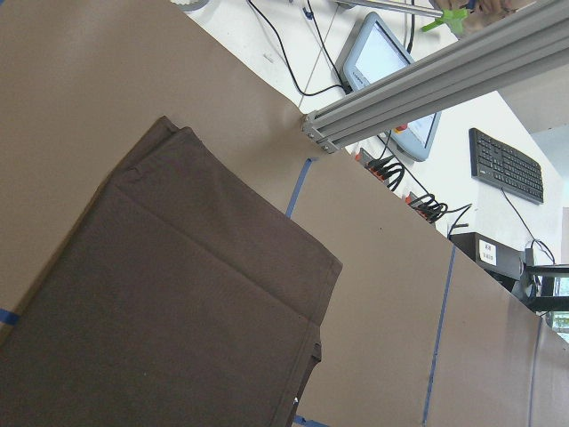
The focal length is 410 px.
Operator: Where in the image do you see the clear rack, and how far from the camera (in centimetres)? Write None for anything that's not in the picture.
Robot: None
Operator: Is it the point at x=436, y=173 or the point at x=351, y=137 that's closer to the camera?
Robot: the point at x=351, y=137
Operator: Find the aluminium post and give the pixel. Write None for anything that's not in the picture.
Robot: x=444, y=71
